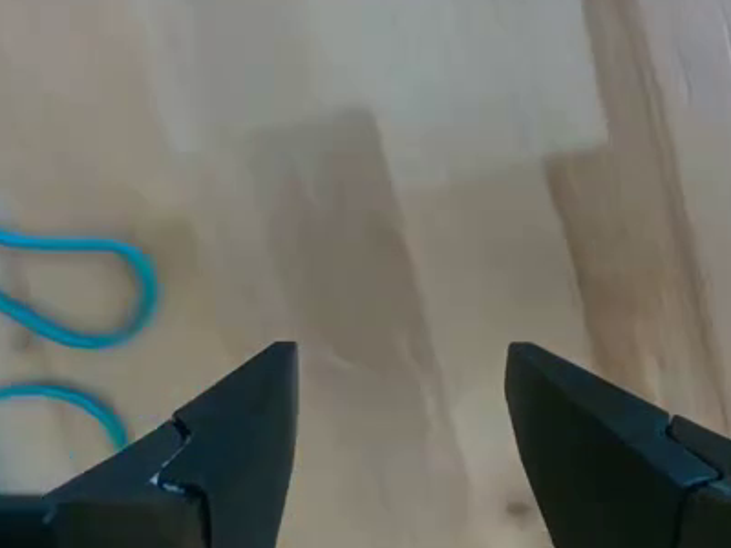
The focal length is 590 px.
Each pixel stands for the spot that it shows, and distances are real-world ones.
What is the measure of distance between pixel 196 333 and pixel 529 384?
2.93 inches

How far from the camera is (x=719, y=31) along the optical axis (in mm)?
113

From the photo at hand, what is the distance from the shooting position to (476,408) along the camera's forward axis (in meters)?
0.129

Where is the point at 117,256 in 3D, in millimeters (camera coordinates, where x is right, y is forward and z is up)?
(-55, 132, 4)

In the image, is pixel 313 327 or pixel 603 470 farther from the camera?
pixel 313 327

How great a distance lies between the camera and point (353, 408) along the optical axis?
13.2 cm

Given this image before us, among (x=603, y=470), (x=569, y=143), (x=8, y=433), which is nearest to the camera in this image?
(x=603, y=470)

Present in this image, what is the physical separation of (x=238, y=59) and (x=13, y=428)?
0.336ft

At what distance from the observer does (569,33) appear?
4.54 inches

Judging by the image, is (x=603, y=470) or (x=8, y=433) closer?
(x=603, y=470)

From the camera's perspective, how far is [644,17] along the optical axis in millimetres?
114

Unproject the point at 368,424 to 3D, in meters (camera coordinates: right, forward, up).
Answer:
(0.001, 0.133, -0.034)

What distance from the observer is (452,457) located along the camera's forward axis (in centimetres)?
13.2

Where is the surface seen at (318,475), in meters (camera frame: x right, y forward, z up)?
(-0.011, 0.136, -0.046)

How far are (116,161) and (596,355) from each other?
4.38 inches

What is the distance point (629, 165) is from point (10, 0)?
13.4 centimetres

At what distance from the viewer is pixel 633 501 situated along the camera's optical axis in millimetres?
69

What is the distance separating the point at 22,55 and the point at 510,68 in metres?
0.104

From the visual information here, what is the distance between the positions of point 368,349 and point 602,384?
55mm

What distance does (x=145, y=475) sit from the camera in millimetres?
60

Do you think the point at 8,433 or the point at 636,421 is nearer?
the point at 636,421

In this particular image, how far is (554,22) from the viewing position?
0.378 feet

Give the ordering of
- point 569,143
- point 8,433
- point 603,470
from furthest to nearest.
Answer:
point 8,433 > point 569,143 > point 603,470
